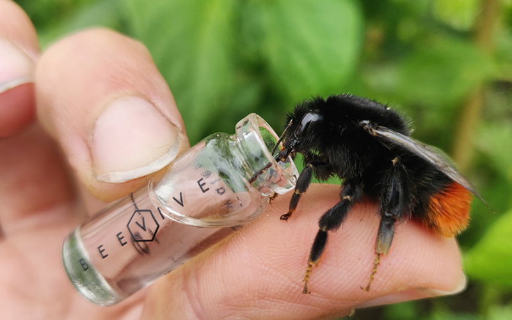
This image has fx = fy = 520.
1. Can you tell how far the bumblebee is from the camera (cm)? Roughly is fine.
6 cm.
